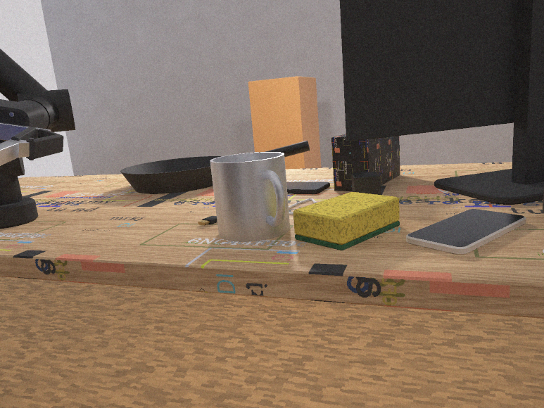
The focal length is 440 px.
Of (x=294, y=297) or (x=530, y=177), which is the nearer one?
(x=294, y=297)

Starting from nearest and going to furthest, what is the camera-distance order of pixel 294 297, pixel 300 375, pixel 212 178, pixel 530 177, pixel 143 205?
pixel 294 297 < pixel 212 178 < pixel 530 177 < pixel 143 205 < pixel 300 375

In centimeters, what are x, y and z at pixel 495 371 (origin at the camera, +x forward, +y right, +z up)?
(163.2, 83.0, -62.2)

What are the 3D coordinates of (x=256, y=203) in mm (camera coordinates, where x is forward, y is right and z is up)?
(508, -18, 0)

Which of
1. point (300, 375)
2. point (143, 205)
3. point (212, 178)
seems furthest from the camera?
point (300, 375)

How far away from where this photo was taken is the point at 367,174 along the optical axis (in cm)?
67.1

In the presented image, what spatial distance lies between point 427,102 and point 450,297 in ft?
1.061

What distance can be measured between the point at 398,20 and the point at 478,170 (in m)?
0.383

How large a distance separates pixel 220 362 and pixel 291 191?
130.3 cm

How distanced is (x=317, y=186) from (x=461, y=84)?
0.277 metres

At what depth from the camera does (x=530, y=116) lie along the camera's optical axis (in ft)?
2.024

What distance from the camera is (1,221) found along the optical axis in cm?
68.8

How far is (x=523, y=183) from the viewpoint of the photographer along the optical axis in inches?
25.14

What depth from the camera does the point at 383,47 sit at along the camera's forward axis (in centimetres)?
57.0

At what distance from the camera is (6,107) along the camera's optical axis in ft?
1.642

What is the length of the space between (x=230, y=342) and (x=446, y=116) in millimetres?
1624

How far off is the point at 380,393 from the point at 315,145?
140.9 cm

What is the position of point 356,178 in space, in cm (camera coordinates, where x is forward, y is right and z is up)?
(65.3, 12.6, 3.8)

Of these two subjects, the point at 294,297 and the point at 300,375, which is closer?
the point at 294,297

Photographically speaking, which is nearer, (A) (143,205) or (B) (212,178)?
(B) (212,178)

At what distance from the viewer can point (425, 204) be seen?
61.7 centimetres

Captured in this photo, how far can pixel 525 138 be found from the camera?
24.60 inches

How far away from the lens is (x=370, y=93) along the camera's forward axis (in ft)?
1.899
